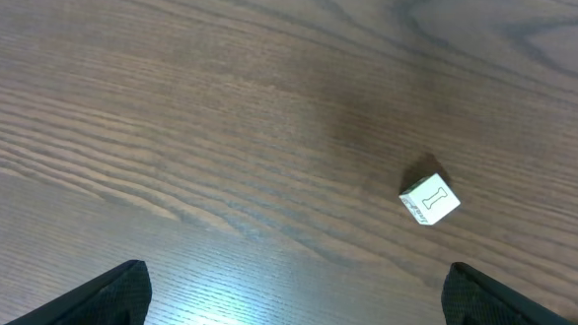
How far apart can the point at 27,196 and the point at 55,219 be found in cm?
3.7

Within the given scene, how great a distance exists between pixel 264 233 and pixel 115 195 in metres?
0.14

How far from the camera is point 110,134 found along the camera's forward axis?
306mm

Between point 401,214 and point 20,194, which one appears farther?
point 20,194

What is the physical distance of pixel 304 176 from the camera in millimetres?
290

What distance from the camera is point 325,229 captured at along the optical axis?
281 millimetres

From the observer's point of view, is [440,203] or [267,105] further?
[267,105]

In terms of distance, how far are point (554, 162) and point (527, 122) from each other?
0.139 feet

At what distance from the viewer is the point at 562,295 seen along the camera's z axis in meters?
0.26

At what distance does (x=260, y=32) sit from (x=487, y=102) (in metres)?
0.23

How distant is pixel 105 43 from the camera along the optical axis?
32.2 cm

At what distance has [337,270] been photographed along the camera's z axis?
275 mm

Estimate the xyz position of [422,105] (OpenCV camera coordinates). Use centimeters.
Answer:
(12.4, -5.3, 29.5)

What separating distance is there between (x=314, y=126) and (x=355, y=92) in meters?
0.05

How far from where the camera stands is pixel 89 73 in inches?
12.51

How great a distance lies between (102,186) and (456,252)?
32.4 centimetres

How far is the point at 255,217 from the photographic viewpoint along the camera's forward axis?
286 millimetres

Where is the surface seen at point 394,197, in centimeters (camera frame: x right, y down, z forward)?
(9.3, 3.1, 28.2)

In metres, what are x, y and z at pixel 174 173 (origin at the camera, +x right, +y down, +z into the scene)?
(-0.106, 0.011, 0.296)

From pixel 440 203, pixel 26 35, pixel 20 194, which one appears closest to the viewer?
pixel 440 203

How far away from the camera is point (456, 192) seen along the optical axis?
0.919ft

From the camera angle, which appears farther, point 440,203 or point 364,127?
point 364,127

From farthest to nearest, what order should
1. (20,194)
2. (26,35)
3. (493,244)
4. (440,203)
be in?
(26,35) > (20,194) > (493,244) > (440,203)
